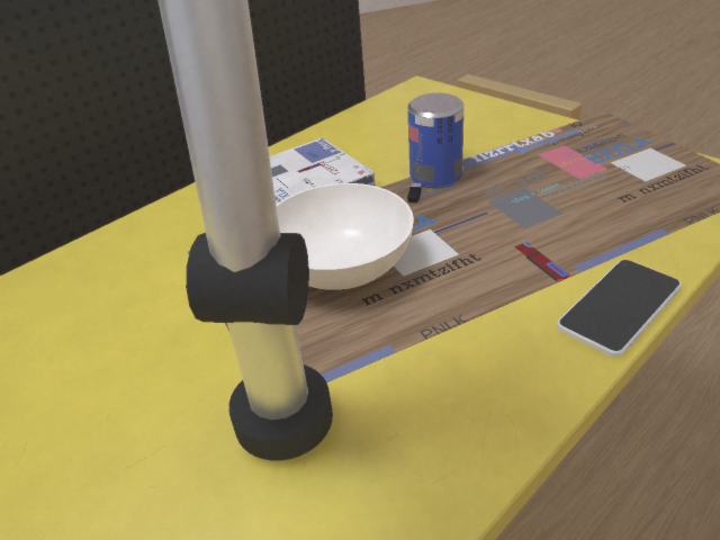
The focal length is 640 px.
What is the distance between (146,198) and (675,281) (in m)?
0.81

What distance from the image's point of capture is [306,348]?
64.9 cm

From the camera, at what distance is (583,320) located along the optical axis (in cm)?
63.9

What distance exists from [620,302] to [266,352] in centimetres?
38.1

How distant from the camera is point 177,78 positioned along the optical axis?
38.5 cm

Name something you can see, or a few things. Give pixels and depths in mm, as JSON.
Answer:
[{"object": "can", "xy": [435, 140], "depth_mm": 828}, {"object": "phone", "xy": [619, 307], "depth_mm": 649}, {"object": "bowl", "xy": [348, 232], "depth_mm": 790}]

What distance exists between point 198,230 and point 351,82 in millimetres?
609

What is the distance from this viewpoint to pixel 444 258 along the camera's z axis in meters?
0.75

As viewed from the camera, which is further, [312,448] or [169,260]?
[169,260]

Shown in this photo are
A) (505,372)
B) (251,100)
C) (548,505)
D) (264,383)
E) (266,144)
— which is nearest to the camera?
(251,100)

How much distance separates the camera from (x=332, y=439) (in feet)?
1.83

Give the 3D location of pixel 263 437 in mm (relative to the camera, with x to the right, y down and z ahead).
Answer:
(-79, 137, 524)

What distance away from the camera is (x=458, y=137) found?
83.9 centimetres

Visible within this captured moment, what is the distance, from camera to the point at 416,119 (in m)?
0.82

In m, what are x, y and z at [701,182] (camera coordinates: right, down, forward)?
(0.449, -0.115, 0.836)

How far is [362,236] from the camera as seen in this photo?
30.82 inches

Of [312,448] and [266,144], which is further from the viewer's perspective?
[312,448]

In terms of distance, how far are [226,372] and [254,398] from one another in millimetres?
116
